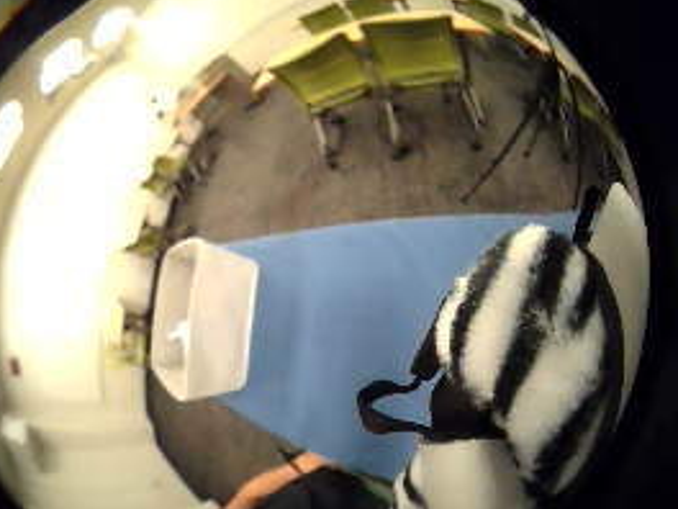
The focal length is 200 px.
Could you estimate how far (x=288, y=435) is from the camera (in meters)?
0.31

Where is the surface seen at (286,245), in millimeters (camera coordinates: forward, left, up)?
(440, 116, 21)

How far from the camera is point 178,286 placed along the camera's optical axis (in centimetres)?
41.3

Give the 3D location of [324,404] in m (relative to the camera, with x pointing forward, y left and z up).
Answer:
(0.315, 0.005, -0.272)

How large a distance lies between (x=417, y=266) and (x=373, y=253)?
0.08m

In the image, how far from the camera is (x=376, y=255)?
36.3 centimetres

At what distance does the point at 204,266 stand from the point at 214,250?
40mm

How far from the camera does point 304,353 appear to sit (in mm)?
356

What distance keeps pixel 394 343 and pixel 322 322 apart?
13.1 cm

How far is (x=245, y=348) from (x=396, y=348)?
324mm

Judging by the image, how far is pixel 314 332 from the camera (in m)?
0.36

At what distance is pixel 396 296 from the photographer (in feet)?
1.10

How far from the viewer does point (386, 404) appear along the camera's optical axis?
287mm

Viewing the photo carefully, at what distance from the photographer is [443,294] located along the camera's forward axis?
1.025ft

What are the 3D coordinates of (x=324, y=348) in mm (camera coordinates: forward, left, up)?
(347, 17, -170)

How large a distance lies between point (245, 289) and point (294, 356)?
0.19 m

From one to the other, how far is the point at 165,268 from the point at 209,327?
23.1cm

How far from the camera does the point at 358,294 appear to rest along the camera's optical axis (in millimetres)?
357

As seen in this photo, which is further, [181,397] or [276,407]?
[276,407]
